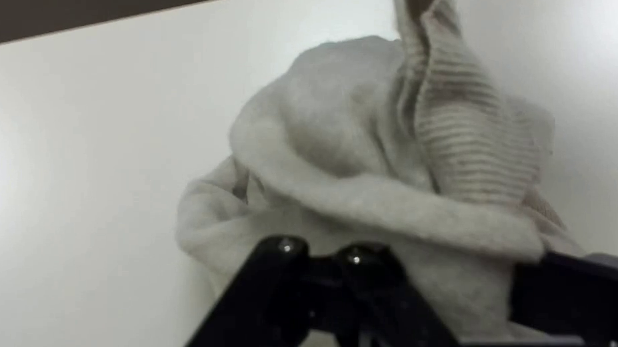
<question>Which one's nearer, the sweater @ <353, 195> or pixel <219, 107>? Answer in a sentence.</question>
<answer>Comparing the sweater @ <353, 195> and pixel <219, 107>, the smaller distance from the camera belongs to the sweater @ <353, 195>.</answer>
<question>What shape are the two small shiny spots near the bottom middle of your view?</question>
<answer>Small and round</answer>
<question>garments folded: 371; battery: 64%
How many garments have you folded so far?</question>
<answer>371 garments</answer>
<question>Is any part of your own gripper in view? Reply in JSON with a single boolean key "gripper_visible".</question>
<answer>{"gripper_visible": true}</answer>
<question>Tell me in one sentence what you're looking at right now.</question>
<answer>A crumpled, light grey piece of fabric with a ribbed section lies in a heap on a white surface, with black gripper parts in front of it.</answer>
